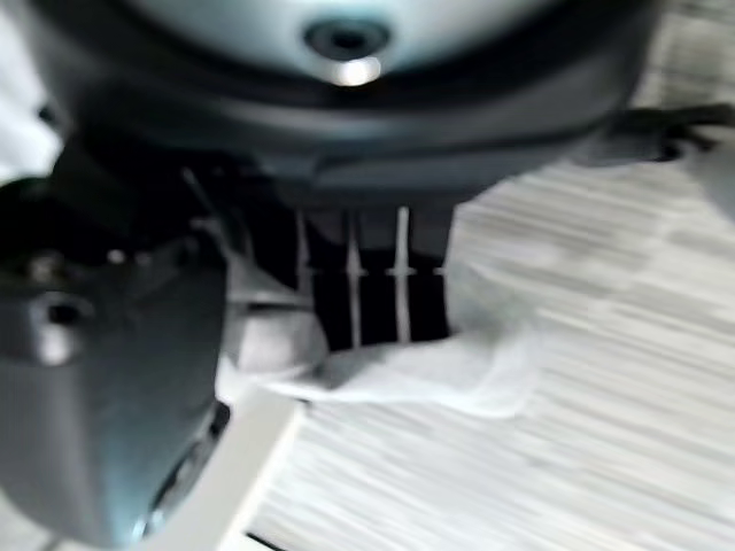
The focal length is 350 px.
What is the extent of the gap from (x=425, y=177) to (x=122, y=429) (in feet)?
0.25

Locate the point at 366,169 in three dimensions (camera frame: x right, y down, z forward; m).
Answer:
(0.000, -0.021, 0.060)

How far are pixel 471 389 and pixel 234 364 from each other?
0.245 feet

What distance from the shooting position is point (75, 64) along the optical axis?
46 mm

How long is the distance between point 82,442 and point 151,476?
0.02 meters

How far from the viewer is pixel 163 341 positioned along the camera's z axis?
6.7 cm

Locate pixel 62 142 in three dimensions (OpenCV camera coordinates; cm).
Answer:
(-4.7, -2.2, 5.3)

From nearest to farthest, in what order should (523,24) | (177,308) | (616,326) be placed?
(523,24) → (177,308) → (616,326)

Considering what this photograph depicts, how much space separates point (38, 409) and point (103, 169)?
0.149 ft

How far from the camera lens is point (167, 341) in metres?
0.07

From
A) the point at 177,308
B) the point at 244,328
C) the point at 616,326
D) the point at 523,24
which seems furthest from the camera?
the point at 616,326

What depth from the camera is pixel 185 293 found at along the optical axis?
2.63 inches

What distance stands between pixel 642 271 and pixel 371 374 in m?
0.78

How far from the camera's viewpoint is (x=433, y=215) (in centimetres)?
10.3

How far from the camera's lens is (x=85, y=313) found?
0.05m

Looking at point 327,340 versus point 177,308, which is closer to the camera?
point 177,308

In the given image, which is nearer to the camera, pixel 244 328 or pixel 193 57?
pixel 193 57

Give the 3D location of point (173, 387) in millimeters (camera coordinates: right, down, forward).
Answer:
(-41, 21, 74)

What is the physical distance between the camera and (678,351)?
71.1 cm

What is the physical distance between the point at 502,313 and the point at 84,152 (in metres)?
0.14

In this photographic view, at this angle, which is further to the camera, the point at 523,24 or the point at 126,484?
the point at 126,484

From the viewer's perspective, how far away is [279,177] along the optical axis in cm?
6.4

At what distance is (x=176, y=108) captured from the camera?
5.0 centimetres
